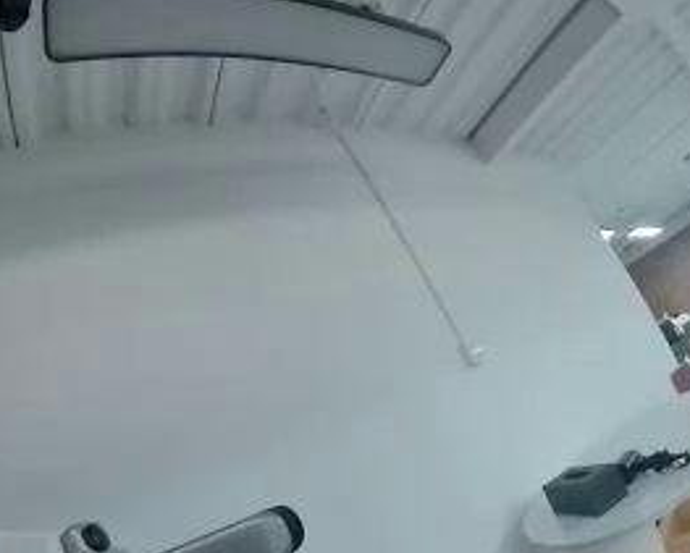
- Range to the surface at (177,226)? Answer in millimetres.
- 1297 mm
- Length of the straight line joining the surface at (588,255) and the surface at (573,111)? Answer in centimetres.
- 106.8 cm
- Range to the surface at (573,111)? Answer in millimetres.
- 2629 mm
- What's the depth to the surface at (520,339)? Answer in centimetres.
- 161.4 cm
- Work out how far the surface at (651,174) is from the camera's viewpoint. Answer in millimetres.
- 4066 mm
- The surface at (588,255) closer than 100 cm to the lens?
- no
